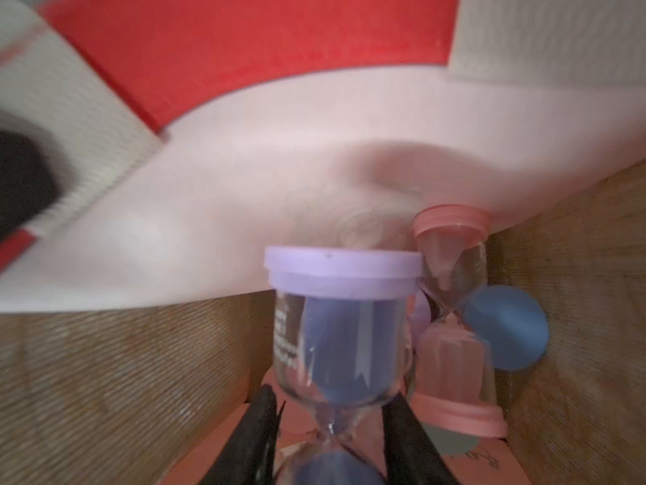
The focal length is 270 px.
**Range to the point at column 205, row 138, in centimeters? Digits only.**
6.7

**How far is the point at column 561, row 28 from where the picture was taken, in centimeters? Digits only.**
4.5

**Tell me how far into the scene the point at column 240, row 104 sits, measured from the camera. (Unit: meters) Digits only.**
0.062

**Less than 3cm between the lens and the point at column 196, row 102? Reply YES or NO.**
NO

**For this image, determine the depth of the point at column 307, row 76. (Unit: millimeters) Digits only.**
57

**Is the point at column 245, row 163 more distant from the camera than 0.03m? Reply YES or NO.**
YES

